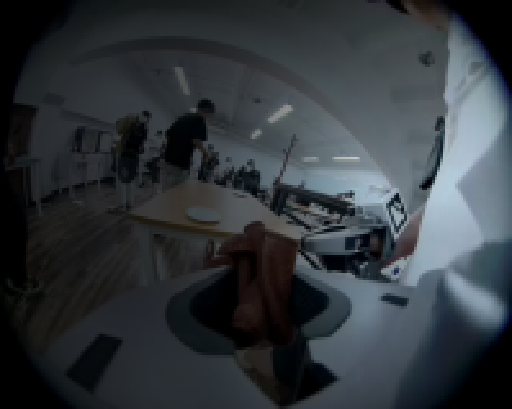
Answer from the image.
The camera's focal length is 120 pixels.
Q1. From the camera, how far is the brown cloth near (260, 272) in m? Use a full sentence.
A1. The camera is separated from the brown cloth near (260, 272) by 0.08 meters.

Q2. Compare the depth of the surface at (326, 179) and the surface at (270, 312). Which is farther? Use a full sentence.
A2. Between the surface at (326, 179) and the surface at (270, 312), the object deeper in the scene is the surface at (326, 179).

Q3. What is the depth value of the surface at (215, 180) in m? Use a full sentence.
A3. Measured from the camera, the surface at (215, 180) is 4.42 meters away.

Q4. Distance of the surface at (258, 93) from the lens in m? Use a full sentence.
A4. Along the camera's viewing axis, the surface at (258, 93) is 2.59 meters out.

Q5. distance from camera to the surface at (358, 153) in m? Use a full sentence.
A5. The camera sees the surface at (358, 153) at a depth of 3.36 meters.

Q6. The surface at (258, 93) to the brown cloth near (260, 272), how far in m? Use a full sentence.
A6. As the crow flies, the surface at (258, 93) to the brown cloth near (260, 272) is 4.02 meters.

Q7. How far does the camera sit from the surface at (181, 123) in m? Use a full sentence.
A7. The picture puts the surface at (181, 123) at a depth of 1.04 meters.

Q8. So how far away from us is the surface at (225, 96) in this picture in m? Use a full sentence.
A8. From the viewpoint of this photo, the surface at (225, 96) is 2.96 meters away.

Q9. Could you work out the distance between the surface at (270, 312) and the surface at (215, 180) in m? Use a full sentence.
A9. Between the surface at (270, 312) and the surface at (215, 180), the distance is 4.73 meters.

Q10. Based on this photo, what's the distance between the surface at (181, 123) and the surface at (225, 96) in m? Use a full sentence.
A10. Measured in 3D, the distance from the surface at (181, 123) to the surface at (225, 96) is 3.16 meters.

